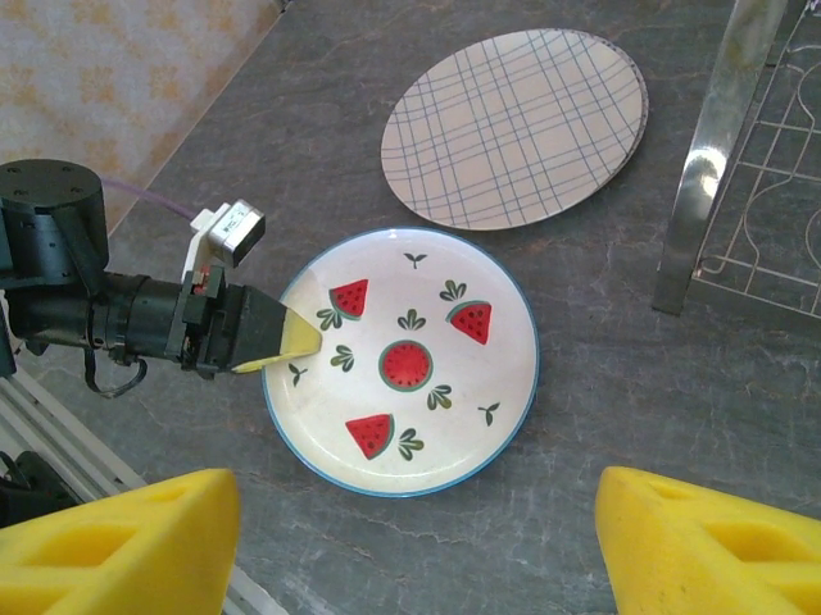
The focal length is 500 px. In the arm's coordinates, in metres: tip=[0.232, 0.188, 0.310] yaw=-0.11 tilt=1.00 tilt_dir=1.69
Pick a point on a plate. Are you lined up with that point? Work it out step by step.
Plate: at (417, 390)
Spot straight below the gripper: (564, 552)
Gap right in the image ≈ -0.093 m
Gap up in the image ≈ 0.115 m
Image right, in the arm's axes = (cos(yaw), sin(yaw)) = (cos(-0.11), sin(-0.11)) = (0.994, -0.110)
Image up, in the arm's axes = (-sin(yaw), cos(yaw)) = (0.110, 0.994)
Move = gap right · image right + gap up · image up = -0.093 · (0.994, -0.110) + 0.115 · (0.110, 0.994) = (-0.080, 0.125) m
Goal = tip + move = (0.232, 0.188) + (-0.080, 0.125) = (0.152, 0.313) m
Distance to move = √((-0.080)² + 0.125²) = 0.148 m
Lined up (within 0.02 m)? 0.148 ≥ 0.02, so no
